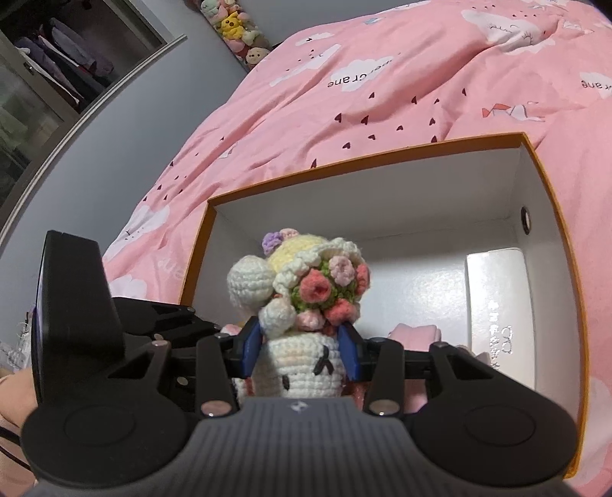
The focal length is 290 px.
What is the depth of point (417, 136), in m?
0.321
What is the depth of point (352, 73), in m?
0.491
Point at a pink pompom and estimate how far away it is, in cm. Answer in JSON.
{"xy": [315, 287], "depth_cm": 13.0}
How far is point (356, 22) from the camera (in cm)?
77.8
